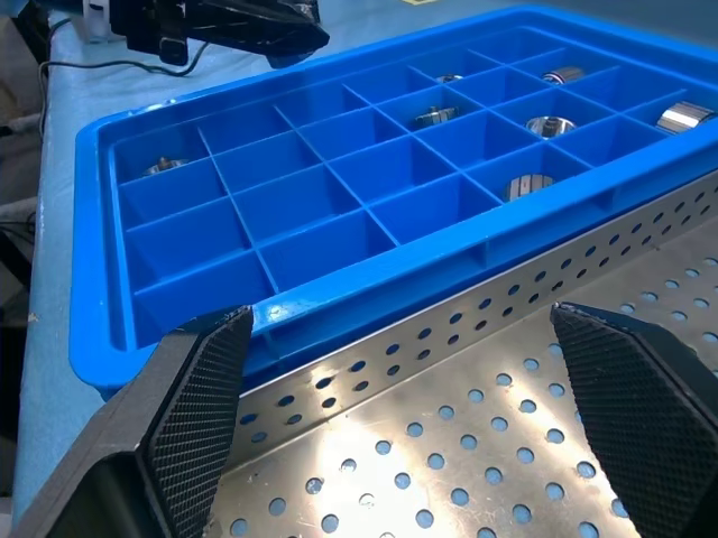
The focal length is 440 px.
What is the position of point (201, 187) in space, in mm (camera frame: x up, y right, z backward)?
(50, -95, -275)

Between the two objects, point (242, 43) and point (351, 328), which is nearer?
point (351, 328)

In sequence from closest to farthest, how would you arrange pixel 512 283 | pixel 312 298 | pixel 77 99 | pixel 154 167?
pixel 312 298
pixel 512 283
pixel 154 167
pixel 77 99

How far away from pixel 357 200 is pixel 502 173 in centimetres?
8.5

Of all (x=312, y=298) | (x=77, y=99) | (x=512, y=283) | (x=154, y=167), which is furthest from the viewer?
(x=77, y=99)

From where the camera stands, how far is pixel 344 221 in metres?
0.220

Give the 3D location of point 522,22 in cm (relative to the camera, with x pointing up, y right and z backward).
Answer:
(20.1, 13.7, -35.8)

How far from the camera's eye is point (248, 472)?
186 mm

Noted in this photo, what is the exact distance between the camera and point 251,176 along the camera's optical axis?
28.4cm

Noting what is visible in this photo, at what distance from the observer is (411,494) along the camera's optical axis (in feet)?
0.571

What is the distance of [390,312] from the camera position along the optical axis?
185mm

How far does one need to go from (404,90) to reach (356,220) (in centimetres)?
18.4

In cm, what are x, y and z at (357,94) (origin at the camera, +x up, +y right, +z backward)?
(12.6, 0.2, -32.0)

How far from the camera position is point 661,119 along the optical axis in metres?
0.264

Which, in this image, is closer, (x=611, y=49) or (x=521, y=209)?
(x=521, y=209)

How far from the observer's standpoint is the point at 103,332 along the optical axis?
158mm

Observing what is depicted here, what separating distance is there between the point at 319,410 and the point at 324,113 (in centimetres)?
23.2

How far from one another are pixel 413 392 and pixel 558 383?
65mm

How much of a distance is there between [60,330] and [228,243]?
10.8cm

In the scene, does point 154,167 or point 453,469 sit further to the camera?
point 154,167

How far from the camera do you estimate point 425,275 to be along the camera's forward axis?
0.603ft

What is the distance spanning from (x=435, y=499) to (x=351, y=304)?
83 millimetres

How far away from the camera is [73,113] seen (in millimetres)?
480
